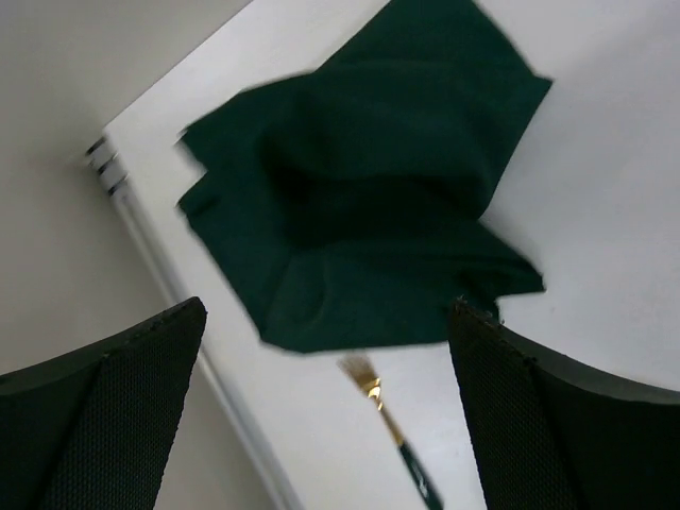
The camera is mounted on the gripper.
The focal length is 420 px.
- Relative to my fingertips, how far to the side is the dark green handle near [426, 488], in mm? A rough figure will do.
- Right: 96 millimeters.
- Relative to my fingertips, how far to the side is the cloth near [343, 193], in mm? A rough figure will do.
- Right: 7 millimeters.
- Please report the distance between the lens and the cloth near [343, 193]. Give it in mm. A rough figure will do.
- 317 millimeters.
- how much further does the gripper need to advance to be level with the dark green handle near [426, 488]
Give it in mm. A rough figure will do.
- 8 millimeters.
